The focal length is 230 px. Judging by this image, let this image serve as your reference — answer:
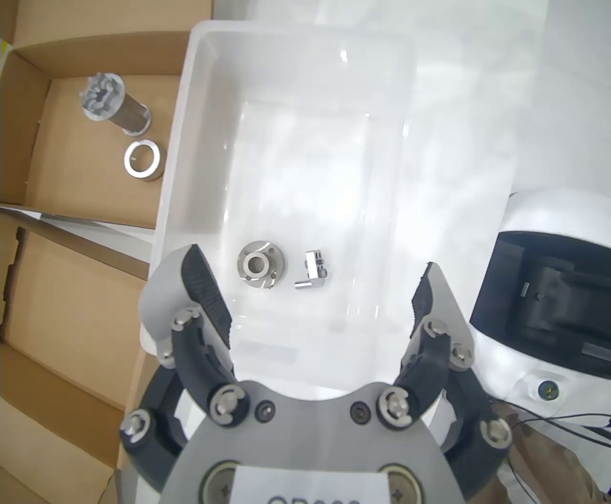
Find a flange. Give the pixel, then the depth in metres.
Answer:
[260, 265], 0.262 metres

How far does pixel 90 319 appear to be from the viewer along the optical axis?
286mm

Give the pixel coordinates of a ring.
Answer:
(142,159)

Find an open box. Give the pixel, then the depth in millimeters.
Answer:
(72, 201), 291 millimeters

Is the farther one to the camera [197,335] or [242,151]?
[242,151]

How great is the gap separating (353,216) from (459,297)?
0.157 metres

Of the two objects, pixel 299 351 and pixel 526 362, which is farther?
pixel 526 362

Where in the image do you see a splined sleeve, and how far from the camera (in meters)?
(111,102), 0.238 meters

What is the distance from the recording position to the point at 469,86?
0.813 feet

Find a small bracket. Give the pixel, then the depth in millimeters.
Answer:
(312, 272), 256 millimeters

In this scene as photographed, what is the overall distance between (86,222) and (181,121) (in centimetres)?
21.4

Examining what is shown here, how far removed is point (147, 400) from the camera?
7.4 centimetres

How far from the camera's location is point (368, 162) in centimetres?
26.4

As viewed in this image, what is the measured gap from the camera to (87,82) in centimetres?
28.3

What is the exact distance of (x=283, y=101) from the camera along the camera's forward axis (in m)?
0.268

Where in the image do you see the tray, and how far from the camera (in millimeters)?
[191,96], 205 millimeters

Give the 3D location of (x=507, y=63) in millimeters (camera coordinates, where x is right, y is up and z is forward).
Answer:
(247, 226, 241)

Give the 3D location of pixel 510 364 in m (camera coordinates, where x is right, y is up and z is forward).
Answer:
(0.472, -0.250, 0.477)

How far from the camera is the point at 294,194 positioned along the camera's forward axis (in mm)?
270

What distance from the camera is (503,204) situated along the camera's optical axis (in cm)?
25.4

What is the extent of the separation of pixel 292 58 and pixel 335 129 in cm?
8.3

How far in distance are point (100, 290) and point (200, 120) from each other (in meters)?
0.249

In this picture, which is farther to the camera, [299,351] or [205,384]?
[299,351]
